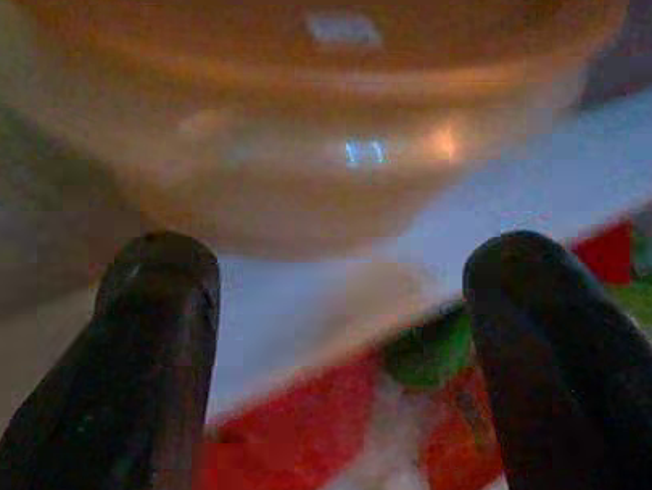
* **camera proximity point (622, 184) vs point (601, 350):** Point (601, 350).
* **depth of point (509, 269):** 9.2 cm.
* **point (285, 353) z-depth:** 13.8 cm.
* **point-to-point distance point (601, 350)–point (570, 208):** 12.4 cm.
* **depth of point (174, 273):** 8.6 cm.
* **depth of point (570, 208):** 18.5 cm.
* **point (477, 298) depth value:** 10.0 cm.
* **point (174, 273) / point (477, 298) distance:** 4.5 cm.
